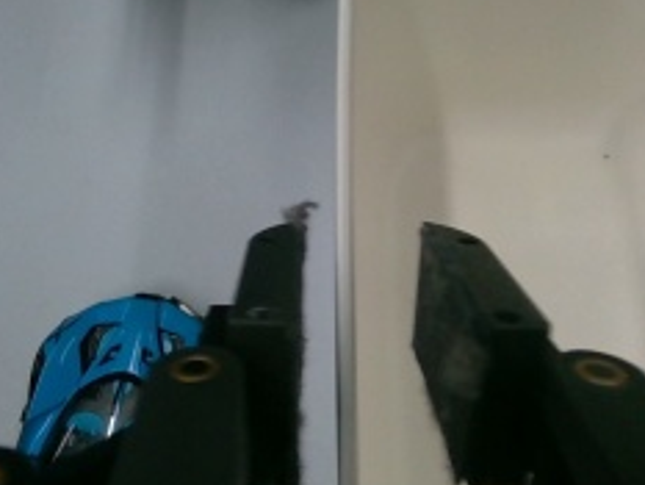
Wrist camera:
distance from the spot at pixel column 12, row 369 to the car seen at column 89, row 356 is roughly 46 mm
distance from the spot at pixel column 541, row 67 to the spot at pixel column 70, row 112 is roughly 201 mm
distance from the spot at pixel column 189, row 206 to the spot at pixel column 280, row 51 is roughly 84 mm
